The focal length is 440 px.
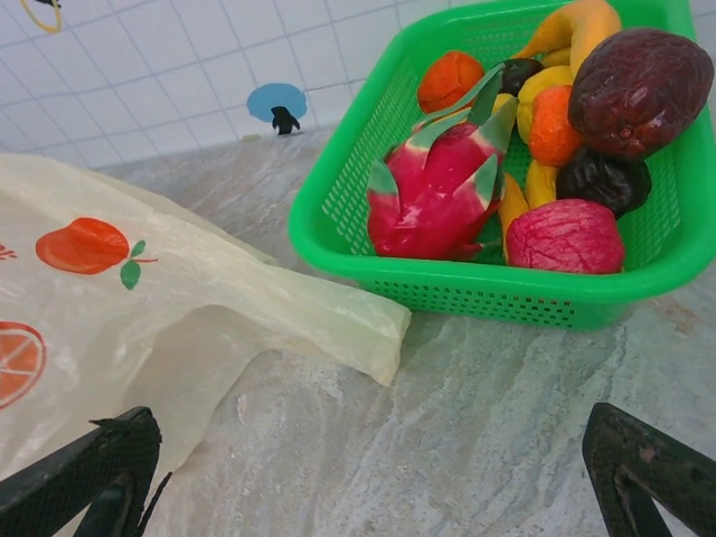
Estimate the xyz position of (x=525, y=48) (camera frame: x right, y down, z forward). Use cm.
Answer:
(17.0, -23.0, 45.3)

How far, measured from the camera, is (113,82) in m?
0.62

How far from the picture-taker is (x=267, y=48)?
0.56 m

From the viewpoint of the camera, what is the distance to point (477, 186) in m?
0.30

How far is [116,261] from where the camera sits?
31.3cm

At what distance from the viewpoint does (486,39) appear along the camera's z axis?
1.550ft

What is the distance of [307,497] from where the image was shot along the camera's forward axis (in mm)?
285

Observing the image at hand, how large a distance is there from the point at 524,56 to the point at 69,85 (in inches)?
24.70

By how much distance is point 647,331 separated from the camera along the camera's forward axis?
11.50 inches

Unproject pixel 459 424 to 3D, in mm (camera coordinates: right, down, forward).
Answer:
(64, 102, 288)

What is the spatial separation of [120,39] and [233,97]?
0.514 feet

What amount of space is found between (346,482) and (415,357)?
9.9 centimetres

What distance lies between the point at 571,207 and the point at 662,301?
113 mm

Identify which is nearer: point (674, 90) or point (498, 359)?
point (674, 90)

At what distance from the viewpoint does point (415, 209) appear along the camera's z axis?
302 millimetres

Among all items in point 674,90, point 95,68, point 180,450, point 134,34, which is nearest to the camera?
point 674,90

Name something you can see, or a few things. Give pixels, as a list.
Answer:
- green basket (503,298)

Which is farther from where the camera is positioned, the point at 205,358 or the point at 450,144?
the point at 205,358
